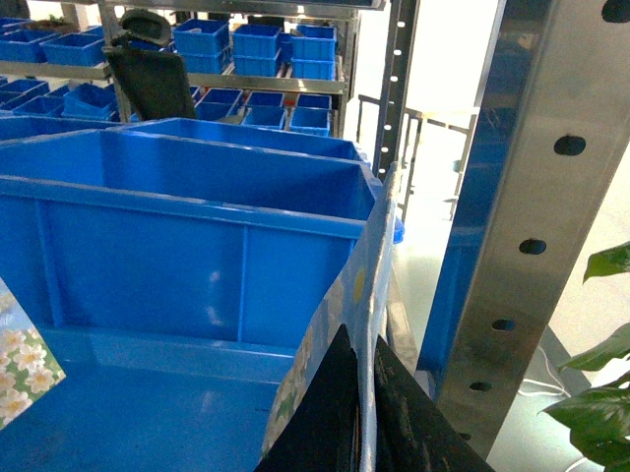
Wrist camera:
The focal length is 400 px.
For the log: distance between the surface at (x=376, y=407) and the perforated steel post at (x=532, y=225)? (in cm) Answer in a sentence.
I'd say 15.2 cm.
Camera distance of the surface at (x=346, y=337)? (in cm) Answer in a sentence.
It's about 8.8 cm away.
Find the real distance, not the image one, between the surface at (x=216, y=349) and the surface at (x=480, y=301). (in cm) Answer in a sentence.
The distance is about 28.3 cm.
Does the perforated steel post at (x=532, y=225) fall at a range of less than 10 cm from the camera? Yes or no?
no
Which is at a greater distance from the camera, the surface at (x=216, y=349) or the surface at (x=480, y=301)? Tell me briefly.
the surface at (x=216, y=349)
